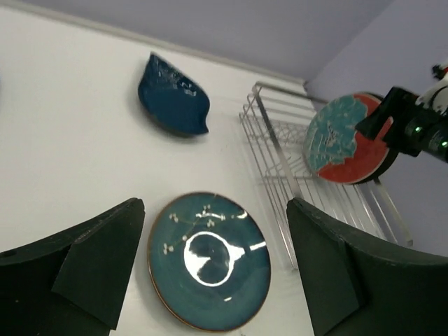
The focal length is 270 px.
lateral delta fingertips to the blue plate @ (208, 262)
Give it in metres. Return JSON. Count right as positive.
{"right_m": -0.021}
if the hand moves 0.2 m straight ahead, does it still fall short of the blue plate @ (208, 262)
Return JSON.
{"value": false}
